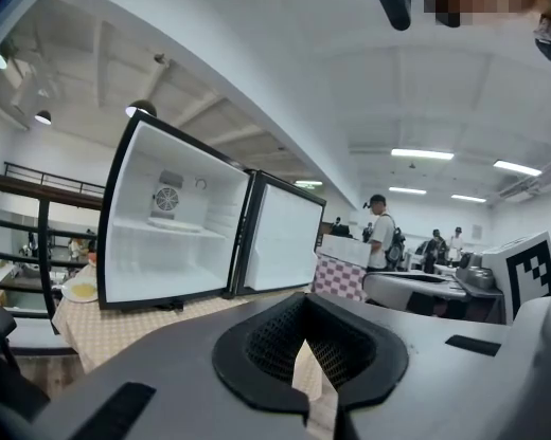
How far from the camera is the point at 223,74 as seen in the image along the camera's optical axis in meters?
1.044

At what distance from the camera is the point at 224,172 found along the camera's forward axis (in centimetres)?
55.7

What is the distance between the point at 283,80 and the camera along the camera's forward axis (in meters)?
1.534

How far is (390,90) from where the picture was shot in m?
1.734

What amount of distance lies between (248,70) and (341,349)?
189.2 cm

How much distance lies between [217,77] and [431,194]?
6198 millimetres

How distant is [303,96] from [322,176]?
1.481 meters

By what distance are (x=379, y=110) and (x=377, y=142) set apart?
994 mm

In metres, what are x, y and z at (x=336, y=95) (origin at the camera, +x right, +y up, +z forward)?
(1.021, 2.244, 2.279)

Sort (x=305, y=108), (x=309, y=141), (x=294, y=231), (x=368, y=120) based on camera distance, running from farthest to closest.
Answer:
(x=368, y=120) > (x=309, y=141) > (x=305, y=108) > (x=294, y=231)

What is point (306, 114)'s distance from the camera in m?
2.012

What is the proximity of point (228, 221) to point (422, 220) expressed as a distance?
5.811 metres

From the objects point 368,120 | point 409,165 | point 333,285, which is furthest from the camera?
point 409,165

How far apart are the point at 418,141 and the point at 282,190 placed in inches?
154.37

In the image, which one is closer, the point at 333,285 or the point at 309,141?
the point at 333,285

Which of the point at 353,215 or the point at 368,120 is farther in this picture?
the point at 353,215

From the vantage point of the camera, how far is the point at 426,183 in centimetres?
367.1

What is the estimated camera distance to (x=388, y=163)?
11.695ft

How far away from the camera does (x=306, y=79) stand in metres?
1.803

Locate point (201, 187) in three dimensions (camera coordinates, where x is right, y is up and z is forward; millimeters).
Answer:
(-309, 132, 648)

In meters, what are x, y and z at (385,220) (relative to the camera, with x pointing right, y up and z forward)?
(1.108, -0.013, 1.400)

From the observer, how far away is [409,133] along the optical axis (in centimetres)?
239.7
